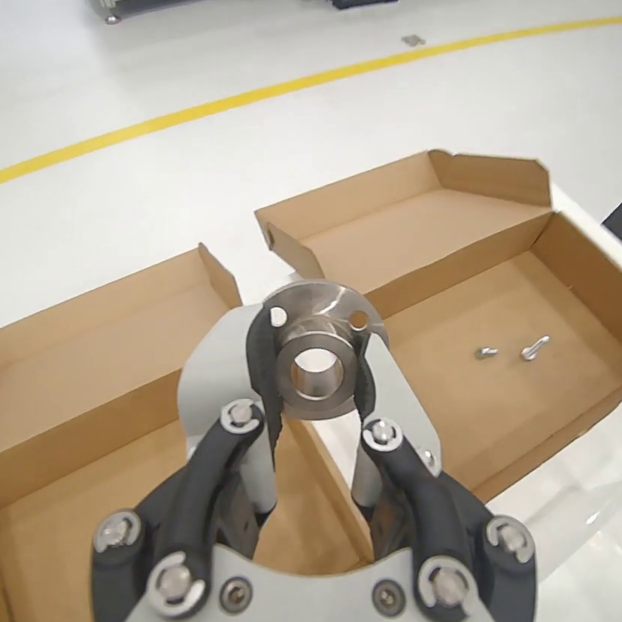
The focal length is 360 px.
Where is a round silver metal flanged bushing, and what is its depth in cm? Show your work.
Pixel: (322, 322)
Edges: (320, 280), (340, 415)
Span in the image = √((340 - 320)² + (415 - 280)²) = 136 px
Actual span ≈ 5.3 cm
Depth = focal length × actual span / span in the image = 360 × 5.3 / 136 = 14.0 cm
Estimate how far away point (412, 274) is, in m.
0.387
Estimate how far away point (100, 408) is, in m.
0.310
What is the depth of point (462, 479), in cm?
35.0
